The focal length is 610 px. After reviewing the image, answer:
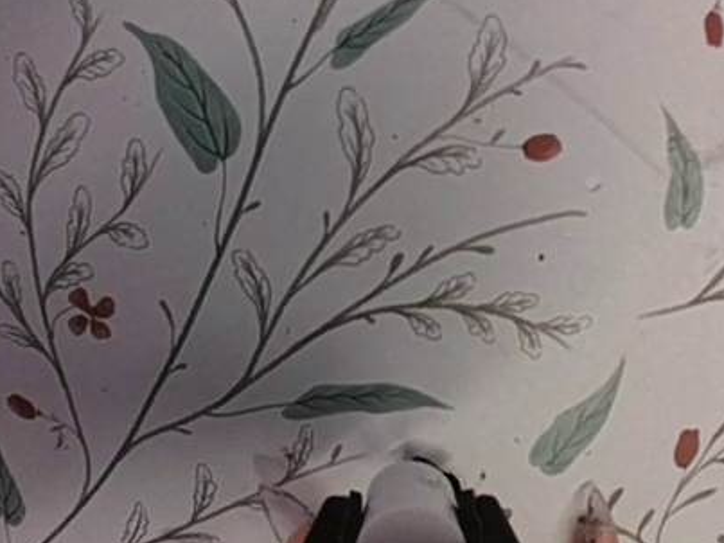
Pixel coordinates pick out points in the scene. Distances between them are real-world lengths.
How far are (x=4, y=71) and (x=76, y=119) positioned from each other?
2.2 centimetres

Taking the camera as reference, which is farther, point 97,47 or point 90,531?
point 90,531

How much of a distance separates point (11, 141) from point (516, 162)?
0.352ft

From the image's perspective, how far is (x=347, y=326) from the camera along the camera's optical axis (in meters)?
0.125

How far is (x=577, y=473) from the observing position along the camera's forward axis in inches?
5.30

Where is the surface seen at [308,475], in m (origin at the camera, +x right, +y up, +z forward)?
(-0.013, -0.046, 0.134)

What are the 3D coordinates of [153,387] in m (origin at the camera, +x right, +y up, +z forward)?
(-0.046, -0.026, 0.129)

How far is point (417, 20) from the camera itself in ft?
0.365

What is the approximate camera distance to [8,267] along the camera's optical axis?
12.3cm

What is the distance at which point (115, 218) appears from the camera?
12.0 cm

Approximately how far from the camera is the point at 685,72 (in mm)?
113

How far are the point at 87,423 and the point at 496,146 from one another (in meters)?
0.110

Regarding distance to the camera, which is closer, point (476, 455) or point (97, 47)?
point (97, 47)

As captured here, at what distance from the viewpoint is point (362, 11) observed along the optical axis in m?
0.111

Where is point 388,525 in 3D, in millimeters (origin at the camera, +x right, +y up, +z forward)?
(3, -35, 80)

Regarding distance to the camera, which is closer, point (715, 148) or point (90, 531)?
point (715, 148)

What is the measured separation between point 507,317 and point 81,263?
0.298 ft

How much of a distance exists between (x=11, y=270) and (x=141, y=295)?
1.28 inches

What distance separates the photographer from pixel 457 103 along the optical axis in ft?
0.378

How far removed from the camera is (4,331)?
0.126m

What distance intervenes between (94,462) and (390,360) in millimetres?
76
